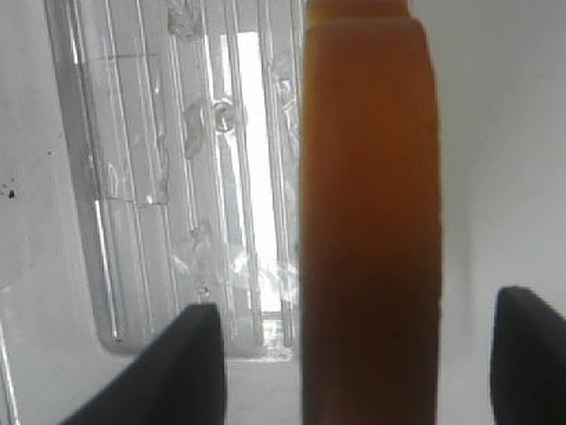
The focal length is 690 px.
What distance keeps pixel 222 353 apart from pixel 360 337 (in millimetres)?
35

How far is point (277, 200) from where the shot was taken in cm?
24.6

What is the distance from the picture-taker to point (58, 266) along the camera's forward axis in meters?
0.28

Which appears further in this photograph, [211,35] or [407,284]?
[211,35]

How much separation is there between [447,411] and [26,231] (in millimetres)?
171

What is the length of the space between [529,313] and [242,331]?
0.17 m

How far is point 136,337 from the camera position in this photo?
0.912 feet

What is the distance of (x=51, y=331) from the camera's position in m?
0.29

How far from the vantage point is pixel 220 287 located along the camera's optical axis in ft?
0.86

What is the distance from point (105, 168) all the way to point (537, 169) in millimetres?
151

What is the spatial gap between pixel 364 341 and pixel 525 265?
6.15 inches

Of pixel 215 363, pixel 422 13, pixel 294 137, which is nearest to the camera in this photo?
pixel 215 363

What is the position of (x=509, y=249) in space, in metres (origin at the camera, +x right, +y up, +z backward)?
(0.078, -0.013, -0.233)

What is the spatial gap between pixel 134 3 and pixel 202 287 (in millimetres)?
104

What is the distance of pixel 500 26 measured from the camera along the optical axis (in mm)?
211

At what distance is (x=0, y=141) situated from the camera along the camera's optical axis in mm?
265

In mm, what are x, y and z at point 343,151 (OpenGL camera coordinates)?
(8, 8, -91)

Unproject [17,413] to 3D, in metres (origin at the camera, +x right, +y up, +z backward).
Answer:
(-0.108, -0.081, -0.303)

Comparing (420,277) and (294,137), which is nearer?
(420,277)

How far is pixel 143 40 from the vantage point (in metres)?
0.24

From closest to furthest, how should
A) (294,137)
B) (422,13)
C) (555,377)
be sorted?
(555,377) → (422,13) → (294,137)

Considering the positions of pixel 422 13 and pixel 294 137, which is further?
pixel 294 137

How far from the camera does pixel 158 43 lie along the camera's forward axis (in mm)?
238
